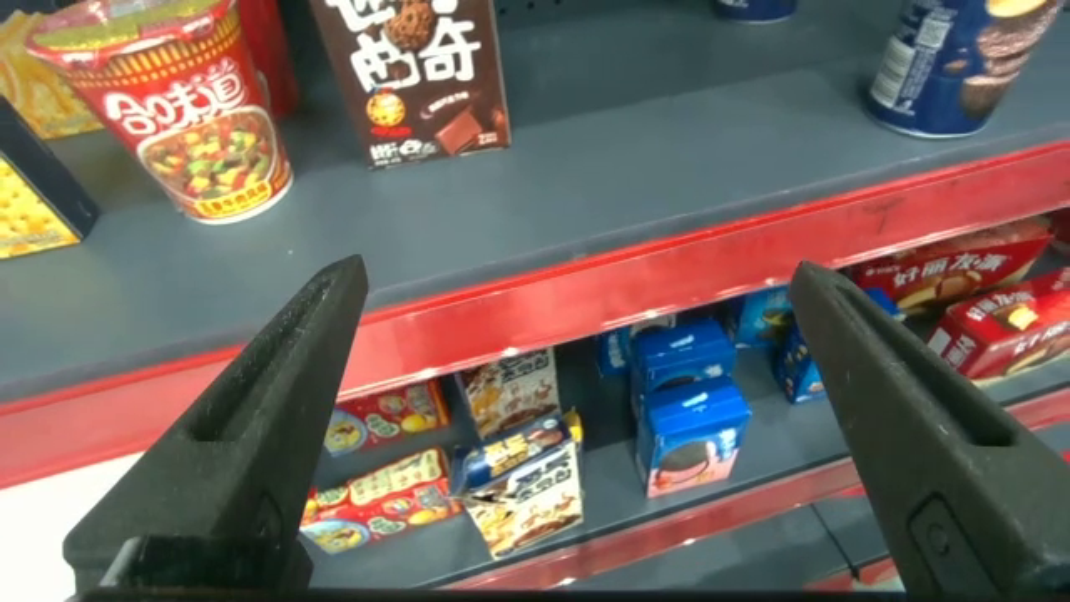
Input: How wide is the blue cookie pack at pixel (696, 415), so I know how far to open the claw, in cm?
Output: about 11.5cm
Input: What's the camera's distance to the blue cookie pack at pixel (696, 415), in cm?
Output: about 53.0cm
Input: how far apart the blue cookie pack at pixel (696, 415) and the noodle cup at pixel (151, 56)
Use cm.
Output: about 48.6cm
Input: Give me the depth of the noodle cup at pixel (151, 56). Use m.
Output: about 0.238m
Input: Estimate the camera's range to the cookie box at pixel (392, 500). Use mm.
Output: about 536mm
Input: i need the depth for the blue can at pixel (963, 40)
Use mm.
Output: about 287mm
